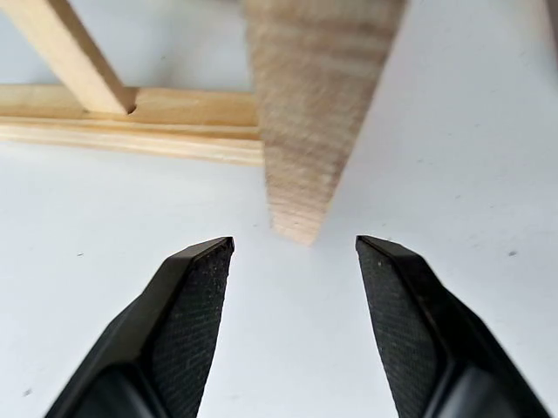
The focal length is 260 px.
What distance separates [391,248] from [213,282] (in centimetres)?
5.6

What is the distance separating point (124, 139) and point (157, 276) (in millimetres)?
153

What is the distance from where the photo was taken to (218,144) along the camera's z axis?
17.0 centimetres

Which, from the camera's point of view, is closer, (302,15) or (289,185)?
(302,15)

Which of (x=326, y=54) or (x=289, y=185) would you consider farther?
(x=289, y=185)

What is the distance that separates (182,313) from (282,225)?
0.074 meters

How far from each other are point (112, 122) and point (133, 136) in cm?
2.1

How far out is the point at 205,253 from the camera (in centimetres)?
7.7

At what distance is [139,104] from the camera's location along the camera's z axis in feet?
0.607

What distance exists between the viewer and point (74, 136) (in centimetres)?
18.2

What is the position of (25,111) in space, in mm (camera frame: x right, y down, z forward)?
(-189, -83, 189)

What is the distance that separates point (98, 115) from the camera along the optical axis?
18.4cm

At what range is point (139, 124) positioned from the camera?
0.585 feet

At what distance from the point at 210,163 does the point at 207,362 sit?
0.431 ft

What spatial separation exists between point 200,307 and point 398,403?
57 mm

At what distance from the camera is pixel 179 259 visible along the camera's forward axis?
0.072 m

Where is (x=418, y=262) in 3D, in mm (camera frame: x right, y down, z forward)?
(35, 10, 70)

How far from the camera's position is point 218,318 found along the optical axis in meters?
0.086

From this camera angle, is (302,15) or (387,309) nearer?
(302,15)

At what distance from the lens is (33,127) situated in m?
0.183

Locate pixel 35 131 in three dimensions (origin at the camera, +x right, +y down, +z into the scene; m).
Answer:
(-0.177, -0.067, 0.184)
